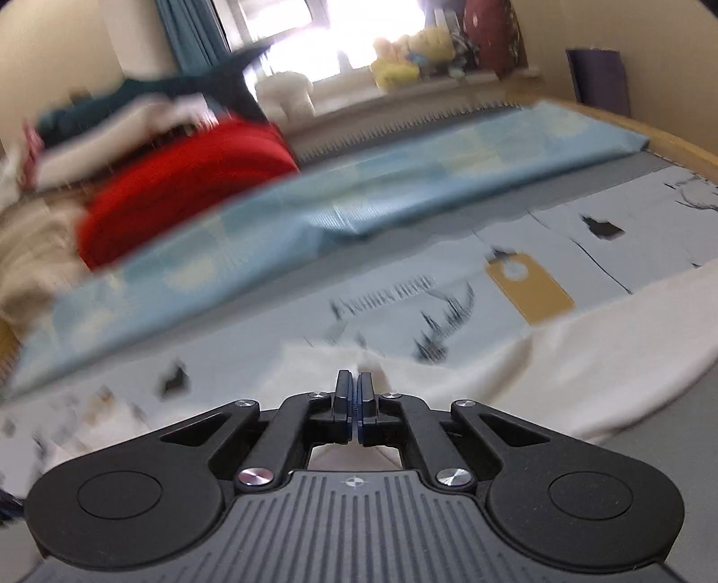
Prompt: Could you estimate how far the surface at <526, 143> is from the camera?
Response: Roughly 630 millimetres.

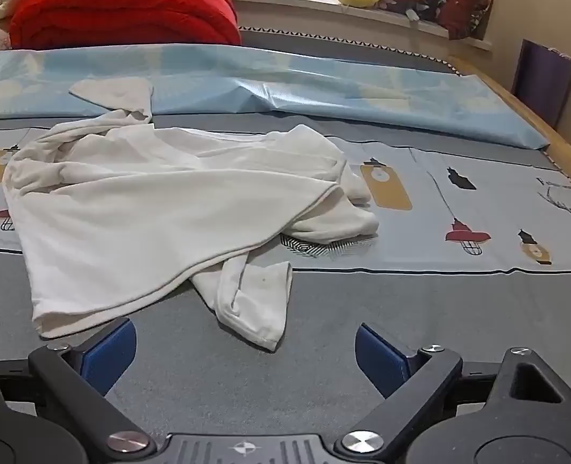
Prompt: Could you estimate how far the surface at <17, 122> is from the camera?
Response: Roughly 649 millimetres.

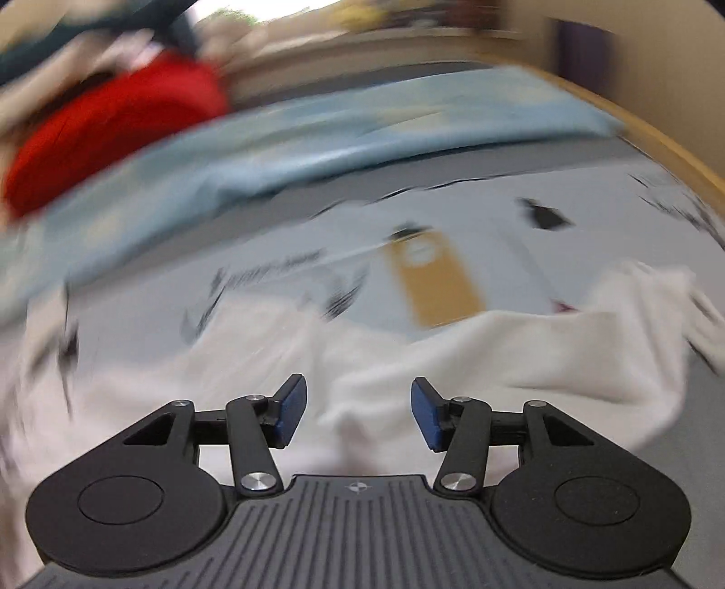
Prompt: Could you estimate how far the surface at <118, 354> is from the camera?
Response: Roughly 290 millimetres.

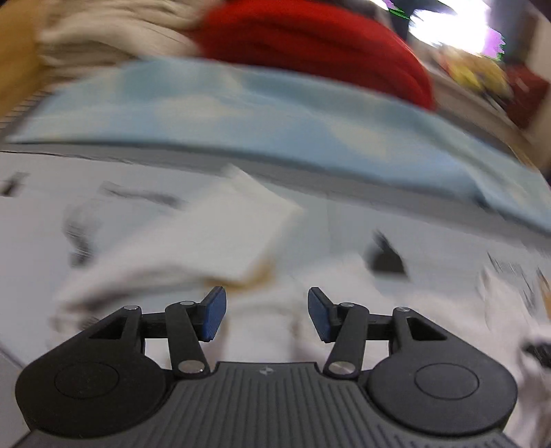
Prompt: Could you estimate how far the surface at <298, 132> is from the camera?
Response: Roughly 410 millimetres.

